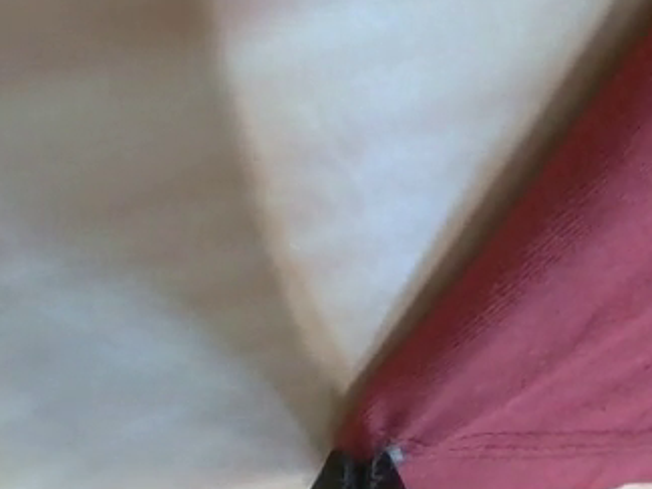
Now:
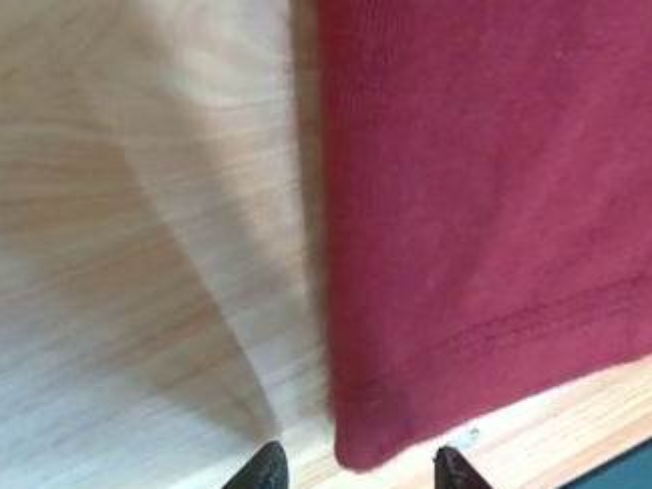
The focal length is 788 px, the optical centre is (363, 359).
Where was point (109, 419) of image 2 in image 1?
out of view
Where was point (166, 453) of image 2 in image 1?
out of view
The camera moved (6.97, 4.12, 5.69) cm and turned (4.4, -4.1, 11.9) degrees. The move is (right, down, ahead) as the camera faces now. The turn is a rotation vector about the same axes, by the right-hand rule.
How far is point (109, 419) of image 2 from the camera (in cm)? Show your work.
Same point in image 1: out of view, so can't triangulate
Depth by eye ~ 12.7 cm
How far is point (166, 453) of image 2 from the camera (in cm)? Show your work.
Same point in image 1: out of view, so can't triangulate
Depth by eye ~ 14.0 cm
